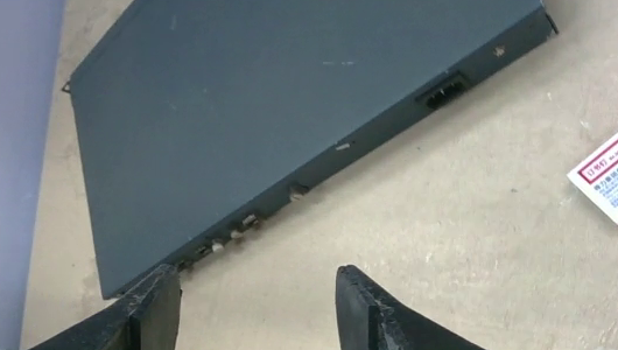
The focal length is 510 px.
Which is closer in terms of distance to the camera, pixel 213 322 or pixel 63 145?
pixel 213 322

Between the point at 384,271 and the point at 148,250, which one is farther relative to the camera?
the point at 148,250

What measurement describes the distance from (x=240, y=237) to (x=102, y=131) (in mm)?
213

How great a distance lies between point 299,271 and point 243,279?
0.062 metres

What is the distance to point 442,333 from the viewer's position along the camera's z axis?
96 millimetres

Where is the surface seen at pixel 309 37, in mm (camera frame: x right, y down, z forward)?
(-1, -101, 388)

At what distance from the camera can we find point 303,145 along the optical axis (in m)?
0.370

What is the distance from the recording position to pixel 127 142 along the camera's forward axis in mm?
505

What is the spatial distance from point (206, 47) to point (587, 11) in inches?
11.36

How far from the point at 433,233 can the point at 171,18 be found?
0.326 meters

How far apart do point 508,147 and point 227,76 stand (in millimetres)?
228

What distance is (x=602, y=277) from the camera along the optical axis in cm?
28.7

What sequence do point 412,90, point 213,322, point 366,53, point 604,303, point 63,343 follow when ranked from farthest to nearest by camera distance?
point 213,322
point 366,53
point 412,90
point 604,303
point 63,343

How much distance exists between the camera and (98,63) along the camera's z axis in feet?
1.862

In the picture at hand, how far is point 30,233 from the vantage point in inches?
28.35

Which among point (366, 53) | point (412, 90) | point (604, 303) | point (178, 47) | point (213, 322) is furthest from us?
point (178, 47)

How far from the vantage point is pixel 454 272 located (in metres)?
0.334

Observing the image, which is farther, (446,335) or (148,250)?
(148,250)

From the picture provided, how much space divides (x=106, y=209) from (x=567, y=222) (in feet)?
1.346

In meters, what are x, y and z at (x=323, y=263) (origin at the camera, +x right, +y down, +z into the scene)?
(0.011, 0.069, 0.393)

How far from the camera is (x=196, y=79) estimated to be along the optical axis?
45.8 cm

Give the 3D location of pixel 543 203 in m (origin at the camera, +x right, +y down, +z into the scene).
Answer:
(0.139, 0.018, 0.313)

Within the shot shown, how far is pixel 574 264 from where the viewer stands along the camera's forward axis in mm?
296
